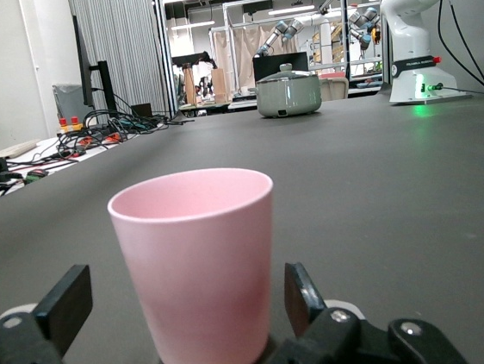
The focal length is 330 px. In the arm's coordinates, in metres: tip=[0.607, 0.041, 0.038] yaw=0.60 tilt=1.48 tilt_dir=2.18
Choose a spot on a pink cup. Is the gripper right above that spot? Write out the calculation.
Pink cup: at (195, 270)
Spot straight below the gripper: (200, 346)
Error right in the picture: about 0.008 m
Error up in the picture: about -0.033 m (measured parallel to the ground, though from here the point appears above the landing spot)
Picture right, in the arm's axes = (cos(yaw), sin(yaw)) = (cos(0.60), sin(0.60)) = (0.825, 0.565)
Picture up, in the arm's axes = (-sin(yaw), cos(yaw)) = (-0.565, 0.825)
Move = error right * picture right + error up * picture up = 0.008 * (0.825, 0.565) + (-0.033) * (-0.565, 0.825) = (0.025, -0.023) m
Goal = tip + move = (0.607, 0.041) + (0.025, -0.023) = (0.632, 0.018) m
Length of the move = sqrt(0.025^2 + (-0.023)^2) = 0.034 m
Lined up (within 0.02 m)? 0.034 >= 0.02, so no
